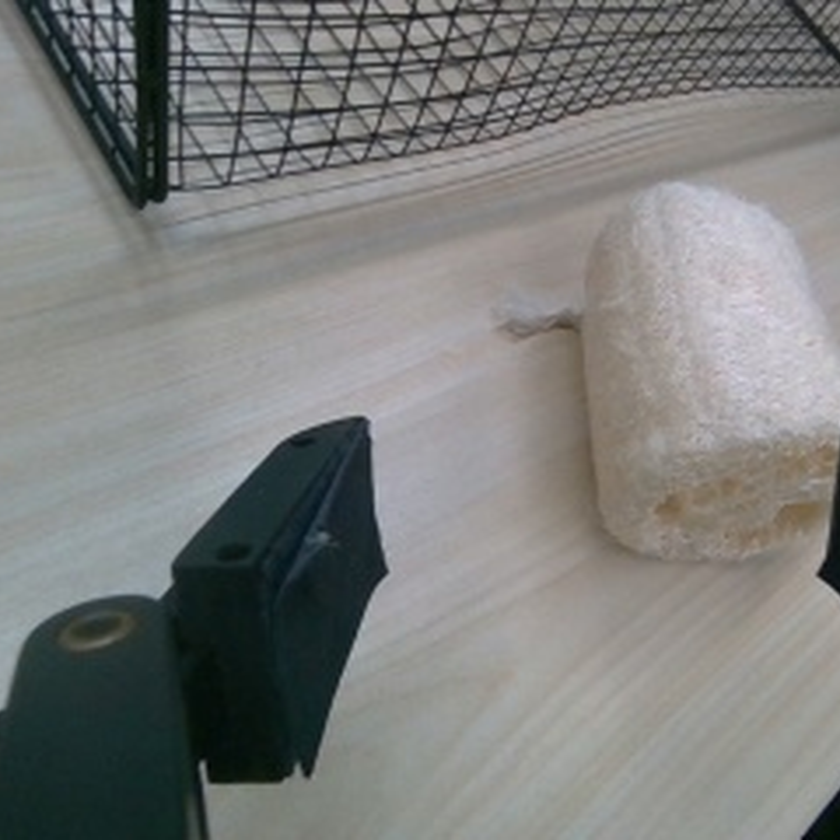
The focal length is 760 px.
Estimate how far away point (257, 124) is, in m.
0.214
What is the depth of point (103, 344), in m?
0.165
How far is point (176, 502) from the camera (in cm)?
15.5
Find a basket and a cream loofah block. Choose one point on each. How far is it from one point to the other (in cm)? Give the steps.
Basket: at (229, 92), depth: about 21.5 cm
Cream loofah block: at (719, 372), depth: about 15.6 cm
Offset in the image plane: about 15.0 cm
Depth offset = 21.5 - 15.6 = 5.9 cm
Straight-line distance = sqrt(offset in the image plane^2 + depth offset^2) = sqrt(15.0^2 + 5.9^2) = 16.1 cm
